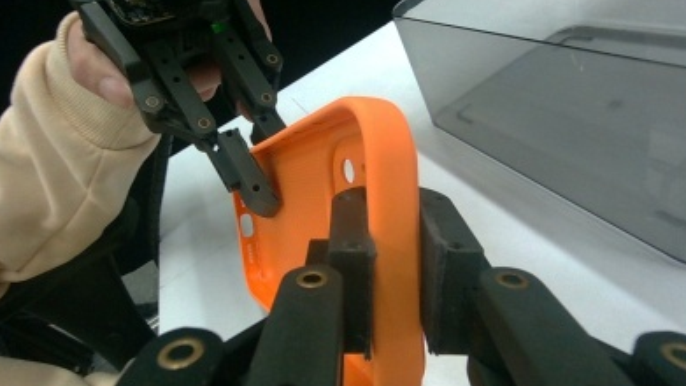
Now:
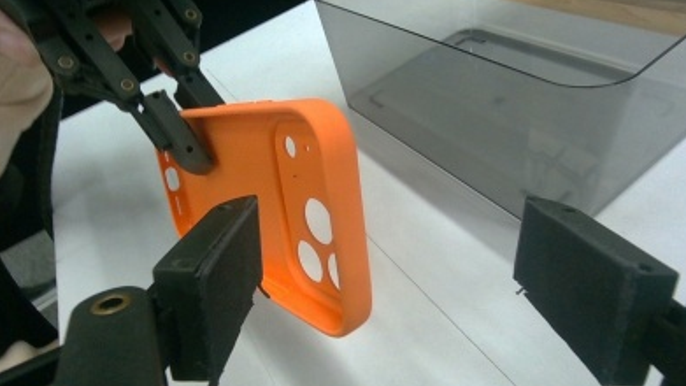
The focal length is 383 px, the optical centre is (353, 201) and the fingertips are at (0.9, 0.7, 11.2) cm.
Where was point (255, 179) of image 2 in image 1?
[315, 215]
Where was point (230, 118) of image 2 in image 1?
[292, 143]
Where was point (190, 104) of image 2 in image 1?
[260, 139]
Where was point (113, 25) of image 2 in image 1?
[205, 76]
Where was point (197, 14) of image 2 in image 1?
[278, 59]
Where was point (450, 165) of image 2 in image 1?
[554, 184]
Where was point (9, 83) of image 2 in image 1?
[123, 131]
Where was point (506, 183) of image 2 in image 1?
[630, 201]
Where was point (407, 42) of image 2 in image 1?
[498, 49]
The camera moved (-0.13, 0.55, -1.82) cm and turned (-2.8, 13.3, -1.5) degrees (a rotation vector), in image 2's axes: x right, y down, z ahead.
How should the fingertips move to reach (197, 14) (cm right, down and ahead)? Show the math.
Same point in image 1: (278, 59)
Lens distortion: small, but the shift is too small to rely on once the turn is undone
Depth ≈ 18.9 cm
Right of the camera = (x - centre x) × depth / focal length = (197 - 353) × 18.9 / 383 = -7.7 cm
Down from the camera = (y - centre y) × depth / focal length = (14 - 201) × 18.9 / 383 = -9.2 cm
Offset = (right, down, depth) - fingertips = (-7.7, -9.2, 18.9) - (0.9, 0.7, 11.2) = (-8.6, -9.9, 7.7) cm
Between the fingers? no
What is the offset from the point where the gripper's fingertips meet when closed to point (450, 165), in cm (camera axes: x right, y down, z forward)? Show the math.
Same point in image 1: (554, 184)
Lens distortion: small
Without the rotation = (554, 184) rotated by (2.8, -13.3, 1.5) degrees = (452, 171)
Disparity in y = 171 - 165 = 6 px, too small to triangulate
Depth ≈ 25.9 cm
Right of the camera = (x - centre x) × depth / focal length = (450 - 353) × 25.9 / 383 = 6.6 cm
Down from the camera = (y - centre y) × depth / focal length = (165 - 201) × 25.9 / 383 = -2.4 cm
Offset = (right, down, depth) - fingertips = (6.6, -2.4, 25.9) - (0.9, 0.7, 11.2) = (5.7, -3.1, 14.7) cm
Between the fingers? no
